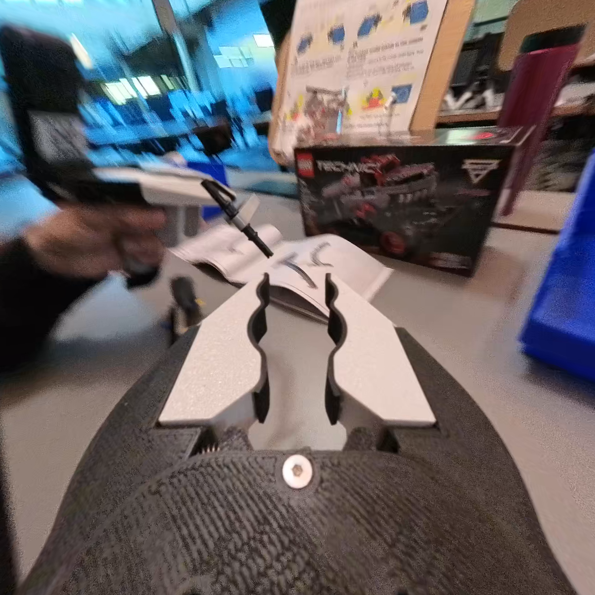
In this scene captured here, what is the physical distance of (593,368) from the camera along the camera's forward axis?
0.17 m

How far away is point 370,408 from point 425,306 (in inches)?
9.60

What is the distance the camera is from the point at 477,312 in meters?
0.26

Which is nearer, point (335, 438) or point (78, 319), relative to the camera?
point (335, 438)

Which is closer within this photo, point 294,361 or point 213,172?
point 294,361

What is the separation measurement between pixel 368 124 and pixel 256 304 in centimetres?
43.4

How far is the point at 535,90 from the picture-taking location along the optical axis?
1.031 feet

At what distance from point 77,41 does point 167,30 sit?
273.8 centimetres

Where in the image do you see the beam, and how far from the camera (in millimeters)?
[239, 219], 198 millimeters

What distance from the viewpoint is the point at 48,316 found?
27.9cm

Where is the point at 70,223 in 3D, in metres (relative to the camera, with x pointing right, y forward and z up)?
(-0.198, 0.218, 0.065)

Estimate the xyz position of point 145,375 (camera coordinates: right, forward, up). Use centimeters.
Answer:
(-4.5, 7.3, -2.3)

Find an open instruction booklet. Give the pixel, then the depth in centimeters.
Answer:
(340, 267), 31.4 centimeters

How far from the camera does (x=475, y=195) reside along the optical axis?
252 millimetres

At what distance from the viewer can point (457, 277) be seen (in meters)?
0.30

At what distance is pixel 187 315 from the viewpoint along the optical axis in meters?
0.32

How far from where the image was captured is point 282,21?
1.55 meters

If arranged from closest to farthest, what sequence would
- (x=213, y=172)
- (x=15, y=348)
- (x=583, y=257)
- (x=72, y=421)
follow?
(x=72, y=421)
(x=15, y=348)
(x=583, y=257)
(x=213, y=172)

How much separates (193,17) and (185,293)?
668.7 centimetres
